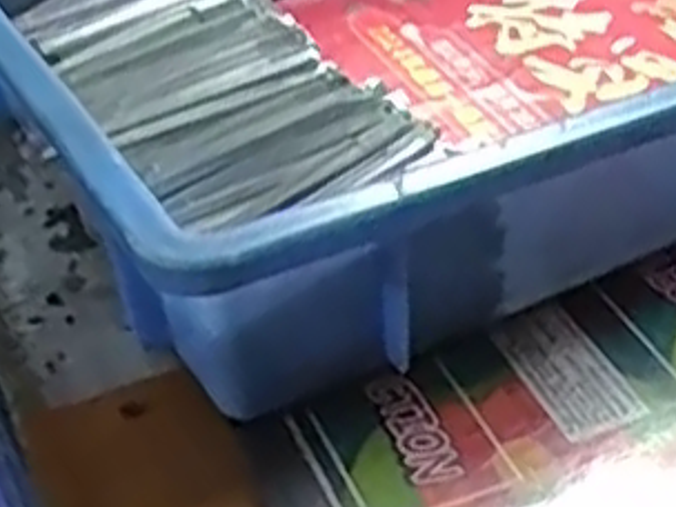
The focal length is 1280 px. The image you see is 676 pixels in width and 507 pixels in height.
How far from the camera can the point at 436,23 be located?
1.960 ft

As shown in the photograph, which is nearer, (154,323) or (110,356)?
(154,323)

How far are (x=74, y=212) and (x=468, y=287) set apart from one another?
0.546 ft

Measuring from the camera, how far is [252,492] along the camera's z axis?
38.3 centimetres

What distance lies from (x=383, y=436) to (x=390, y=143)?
0.09 m

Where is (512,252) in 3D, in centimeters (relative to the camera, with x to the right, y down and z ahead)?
(5.6, 0.0, 40.8)

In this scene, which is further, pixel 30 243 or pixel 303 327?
pixel 30 243

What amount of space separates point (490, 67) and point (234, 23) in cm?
11.8

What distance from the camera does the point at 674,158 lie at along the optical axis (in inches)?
16.23

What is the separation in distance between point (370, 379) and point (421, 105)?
6.82 inches

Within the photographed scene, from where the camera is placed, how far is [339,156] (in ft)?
1.37

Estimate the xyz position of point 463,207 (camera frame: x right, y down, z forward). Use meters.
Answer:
(0.037, -0.014, 0.378)

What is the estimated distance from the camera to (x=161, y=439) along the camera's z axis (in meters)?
0.40

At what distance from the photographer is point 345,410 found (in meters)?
0.40

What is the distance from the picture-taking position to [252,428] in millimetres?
400

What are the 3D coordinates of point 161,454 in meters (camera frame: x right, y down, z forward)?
(-0.053, 0.061, 0.397)

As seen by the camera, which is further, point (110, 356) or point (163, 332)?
point (110, 356)

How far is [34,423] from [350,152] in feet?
0.42

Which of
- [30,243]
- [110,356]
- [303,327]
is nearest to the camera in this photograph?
[303,327]

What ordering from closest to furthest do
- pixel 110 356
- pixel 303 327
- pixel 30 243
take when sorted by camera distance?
pixel 303 327 → pixel 110 356 → pixel 30 243

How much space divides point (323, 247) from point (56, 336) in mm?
136

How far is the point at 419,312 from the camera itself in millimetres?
398

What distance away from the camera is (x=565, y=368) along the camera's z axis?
41.1cm
